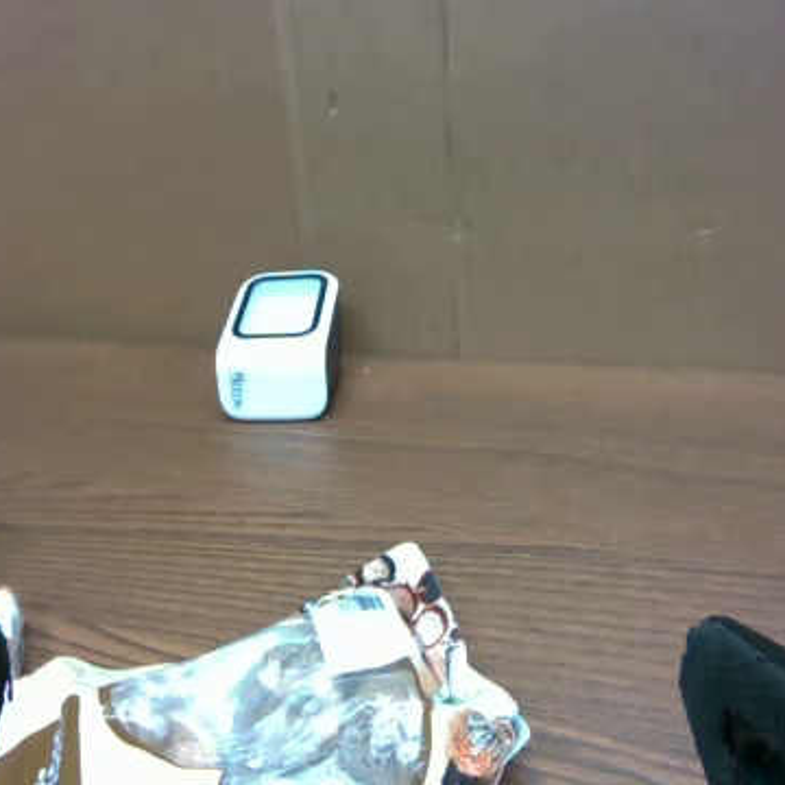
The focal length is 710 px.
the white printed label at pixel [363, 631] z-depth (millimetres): 309
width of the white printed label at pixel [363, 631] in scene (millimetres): 36
